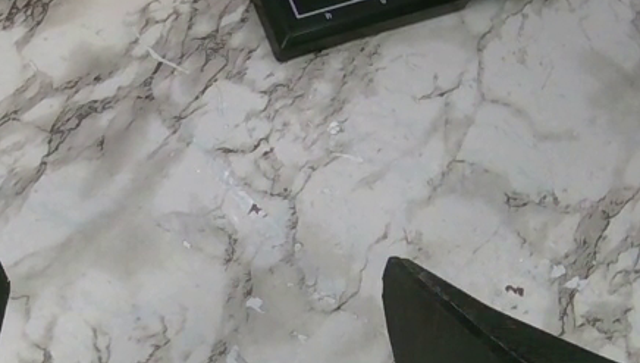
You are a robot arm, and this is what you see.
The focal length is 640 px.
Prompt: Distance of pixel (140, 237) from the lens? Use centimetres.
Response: Approximately 30.1cm

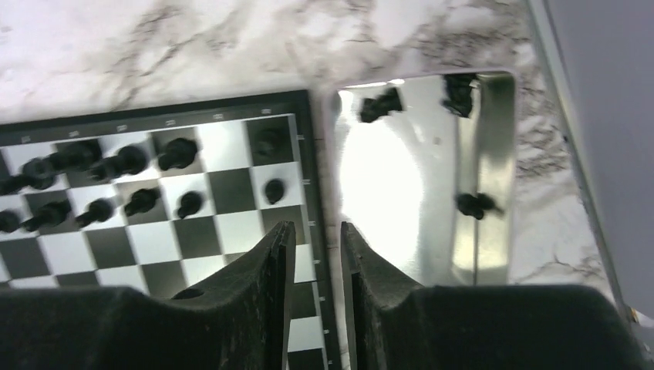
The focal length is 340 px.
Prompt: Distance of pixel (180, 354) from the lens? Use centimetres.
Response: Approximately 4.6cm

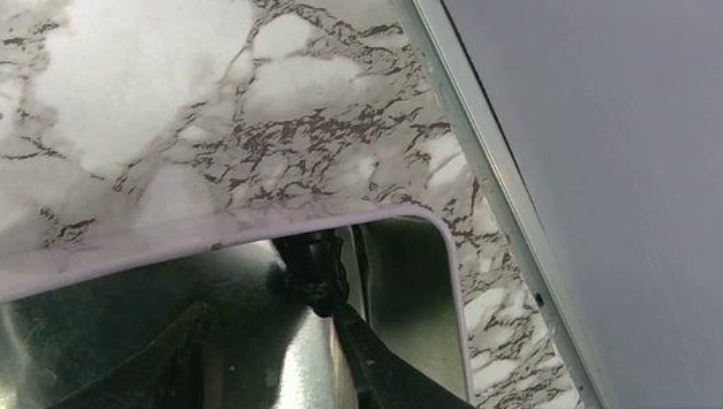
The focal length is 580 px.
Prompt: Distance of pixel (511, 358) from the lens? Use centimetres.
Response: Approximately 20.0cm

